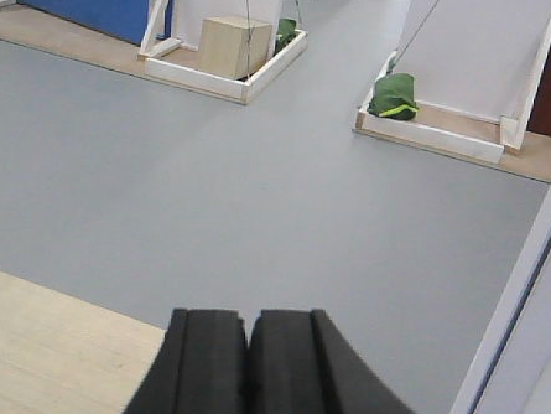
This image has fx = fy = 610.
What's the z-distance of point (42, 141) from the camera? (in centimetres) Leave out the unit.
223.5
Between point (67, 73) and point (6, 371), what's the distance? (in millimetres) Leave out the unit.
1880
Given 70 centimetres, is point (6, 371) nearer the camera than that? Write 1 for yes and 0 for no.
0
